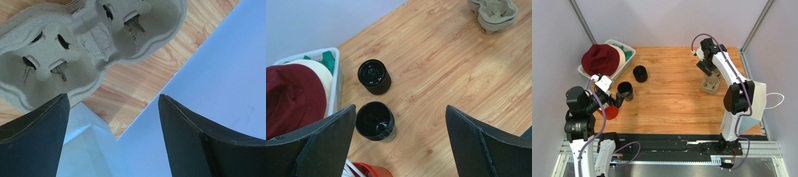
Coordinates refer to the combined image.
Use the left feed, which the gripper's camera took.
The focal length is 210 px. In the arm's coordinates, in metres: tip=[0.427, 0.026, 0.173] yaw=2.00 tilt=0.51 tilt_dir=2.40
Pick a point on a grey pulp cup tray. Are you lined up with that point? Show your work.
Grey pulp cup tray: at (86, 48)
Spot straight below the gripper: (78, 45)
Error right in the image ≈ 0.006 m
Error up in the image ≈ -0.005 m
Image right, in the arm's axes = (cos(yaw), sin(yaw)) = (cos(2.00), sin(2.00)) = (-0.416, 0.909)
Image up, in the arm's axes = (-sin(yaw), cos(yaw)) = (-0.909, -0.416)
Move = error right × image right + error up × image up = 0.006 × (-0.416, 0.909) + (-0.005) × (-0.909, -0.416) = (0.002, 0.008) m
Target = tip + move = (0.427, 0.026) + (0.002, 0.008) = (0.429, 0.034) m
Distance to move = √(0.002² + 0.008²) = 0.008 m
Lined up (within 0.02 m)? 0.008 < 0.02, so yes
